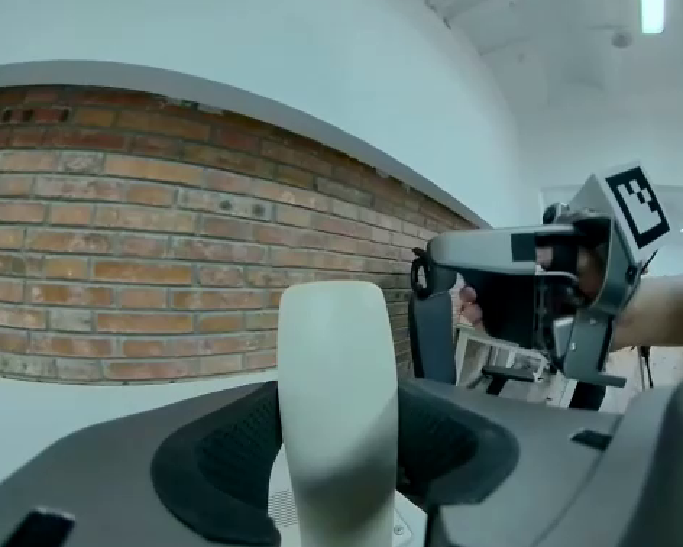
From the camera, how far is the spot at column 471, row 116 in centimeters?
That's 101.3 cm.
camera to the spot at column 133, row 295 distance pls
Use centimeters.
It's 36.4 cm away.
Along the viewing direction, how far away is the spot at column 240, row 266 in centimeters?
Looks like 51.6 cm.
Please determine how far apart the spot at column 379, row 418 and the spot at column 471, row 116 are. Use centimeters.
It comes to 154.1 cm.
